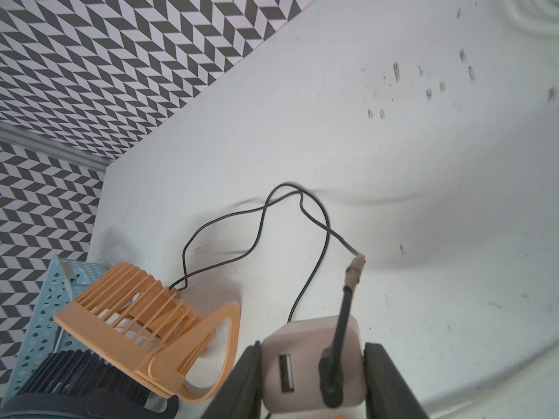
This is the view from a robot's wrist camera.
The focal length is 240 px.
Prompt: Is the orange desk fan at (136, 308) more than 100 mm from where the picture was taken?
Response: yes

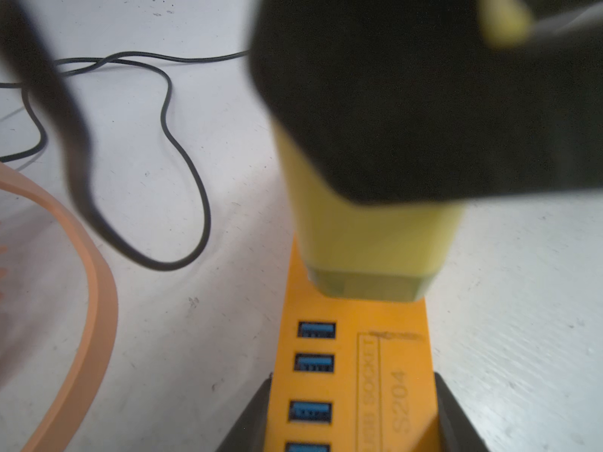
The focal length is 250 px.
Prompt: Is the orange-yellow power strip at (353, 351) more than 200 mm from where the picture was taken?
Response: no

